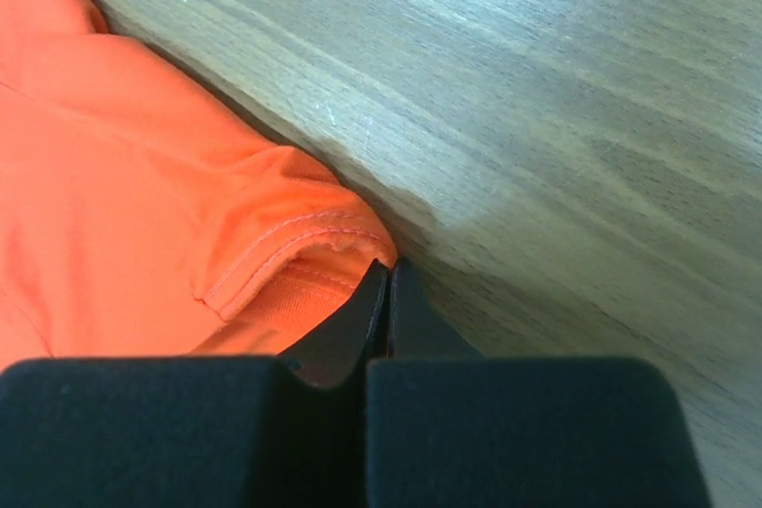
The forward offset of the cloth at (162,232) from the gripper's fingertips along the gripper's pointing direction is 2.9 centimetres.
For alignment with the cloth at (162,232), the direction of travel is left.
